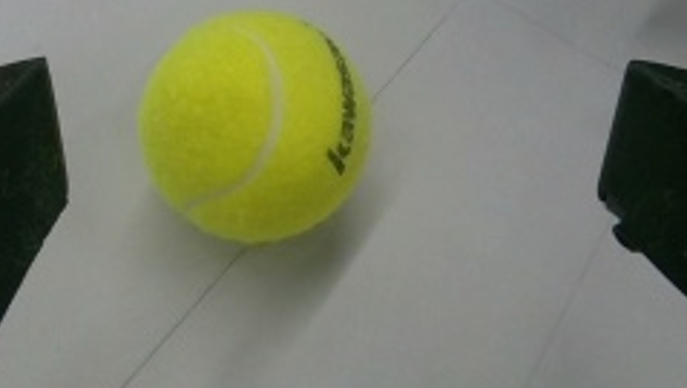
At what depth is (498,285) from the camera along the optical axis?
207 millimetres

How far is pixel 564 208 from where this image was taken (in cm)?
22.6

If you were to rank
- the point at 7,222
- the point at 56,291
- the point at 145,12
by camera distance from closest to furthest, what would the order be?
1. the point at 7,222
2. the point at 56,291
3. the point at 145,12

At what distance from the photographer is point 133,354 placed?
0.582 feet

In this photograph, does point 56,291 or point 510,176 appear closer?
point 56,291

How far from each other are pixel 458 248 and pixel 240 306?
0.243 ft

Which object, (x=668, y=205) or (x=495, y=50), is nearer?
(x=668, y=205)

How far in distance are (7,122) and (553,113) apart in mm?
210

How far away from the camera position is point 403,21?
256 mm

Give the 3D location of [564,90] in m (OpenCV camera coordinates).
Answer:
(0.087, -0.041, 0.252)

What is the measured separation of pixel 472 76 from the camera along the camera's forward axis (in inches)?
9.75

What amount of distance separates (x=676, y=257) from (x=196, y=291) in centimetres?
13.7

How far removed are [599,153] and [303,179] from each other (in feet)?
0.44

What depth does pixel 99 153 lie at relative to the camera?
205mm

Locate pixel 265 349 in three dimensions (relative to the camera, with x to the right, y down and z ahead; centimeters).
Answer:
(-2.3, 4.5, 18.5)

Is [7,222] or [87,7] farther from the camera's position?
[87,7]

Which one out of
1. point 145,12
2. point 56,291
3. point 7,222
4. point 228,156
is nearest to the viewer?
point 7,222

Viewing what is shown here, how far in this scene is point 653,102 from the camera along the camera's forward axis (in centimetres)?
8.7

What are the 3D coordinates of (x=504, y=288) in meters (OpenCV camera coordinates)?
(0.051, 0.030, 0.207)

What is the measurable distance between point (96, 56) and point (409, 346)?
151 millimetres

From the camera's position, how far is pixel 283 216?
164mm

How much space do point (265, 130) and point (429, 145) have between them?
0.09m

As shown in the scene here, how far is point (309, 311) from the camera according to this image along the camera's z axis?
0.19 meters
